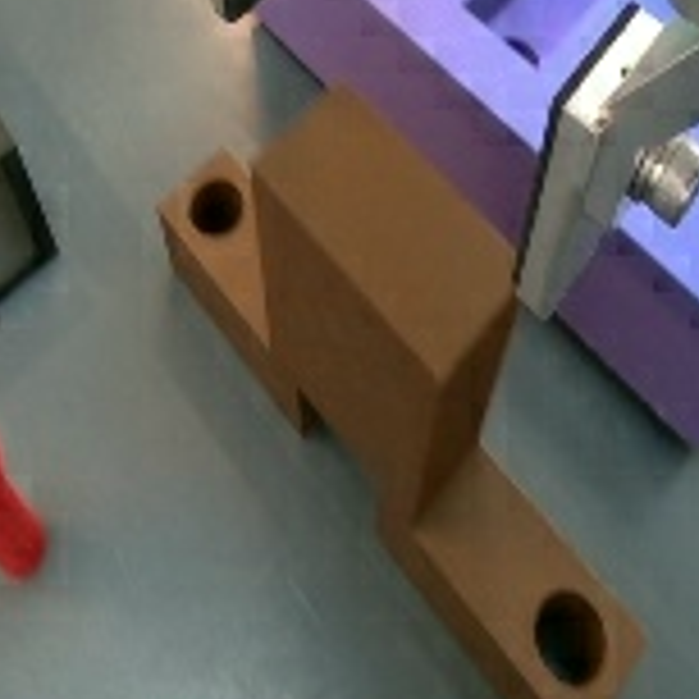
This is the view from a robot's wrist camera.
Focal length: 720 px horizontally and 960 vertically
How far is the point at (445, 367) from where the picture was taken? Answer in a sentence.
From the lens, the point at (445, 367) is about 14.5 centimeters away.

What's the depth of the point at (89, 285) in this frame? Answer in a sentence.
Looking through the camera, the point at (89, 285) is about 26.7 centimeters away.

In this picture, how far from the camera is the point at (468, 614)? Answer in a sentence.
The distance from the camera to the point at (468, 614) is 20.2 centimeters.

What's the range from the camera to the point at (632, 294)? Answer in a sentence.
In camera coordinates, the point at (632, 294) has a depth of 22.6 centimeters.

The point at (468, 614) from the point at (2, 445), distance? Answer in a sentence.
The distance from the point at (468, 614) to the point at (2, 445) is 15.9 centimeters.

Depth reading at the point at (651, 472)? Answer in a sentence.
Looking through the camera, the point at (651, 472) is about 24.5 centimeters away.

